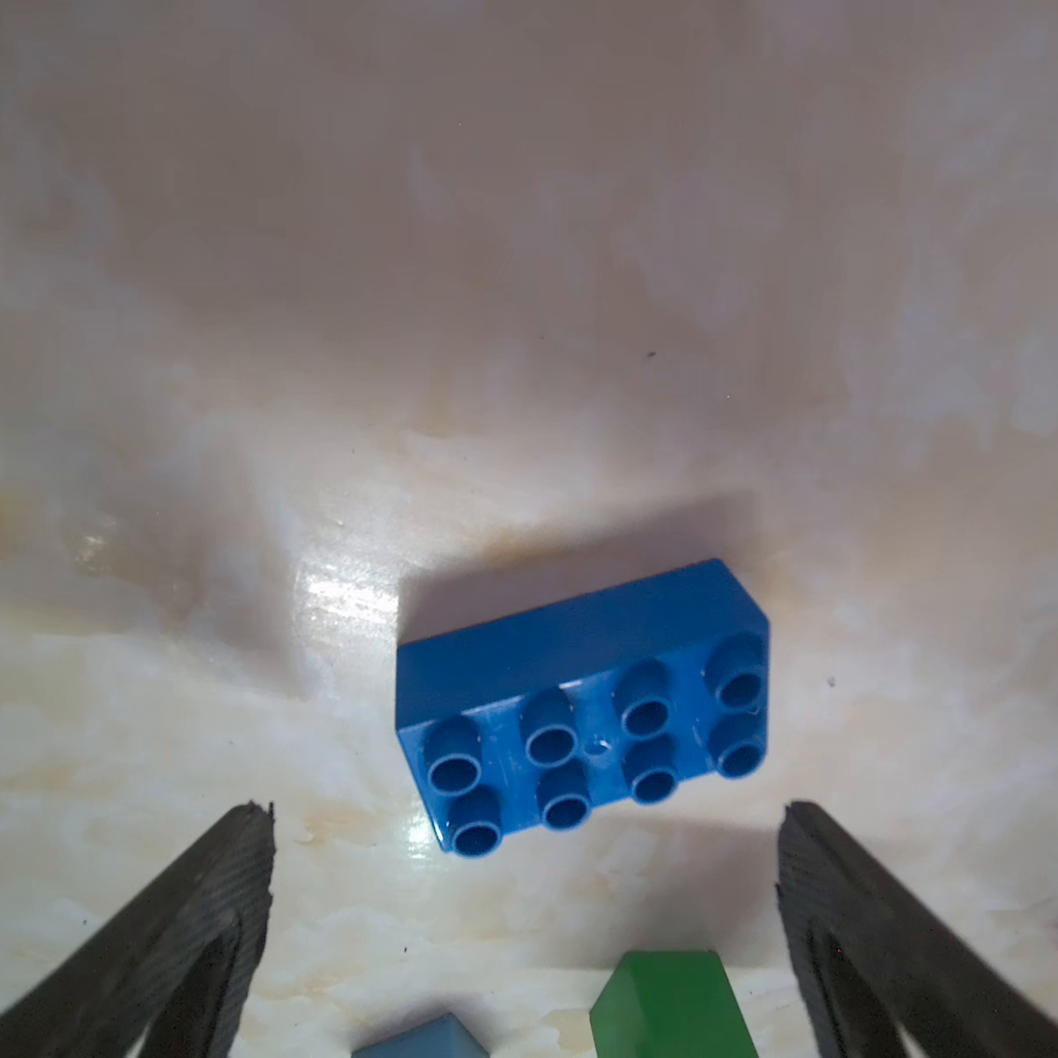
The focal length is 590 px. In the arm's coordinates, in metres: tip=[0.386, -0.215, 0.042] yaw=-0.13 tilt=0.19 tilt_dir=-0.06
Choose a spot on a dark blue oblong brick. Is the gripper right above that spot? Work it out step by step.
Dark blue oblong brick: at (582, 706)
Going straight down, the gripper lands at: (505, 800)
Offset right in the image ≈ 0.013 m
Offset up in the image ≈ 0.017 m
Image right, in the arm's axes = (cos(yaw), sin(yaw)) = (cos(-0.13), sin(-0.13)) = (0.992, -0.130)
Image up, in the arm's axes = (-sin(yaw), cos(yaw)) = (0.130, 0.992)
Move = offset right × image right + offset up × image up = 0.013 × (0.992, -0.130) + 0.017 × (0.130, 0.992) = (0.015, 0.015) m
New position = tip + move = (0.386, -0.215) + (0.015, 0.015) = (0.401, -0.200) m
Length of the move = √(0.015² + 0.015²) = 0.021 m
Lined up (within 0.02 m)? 0.021 ≥ 0.02, so no
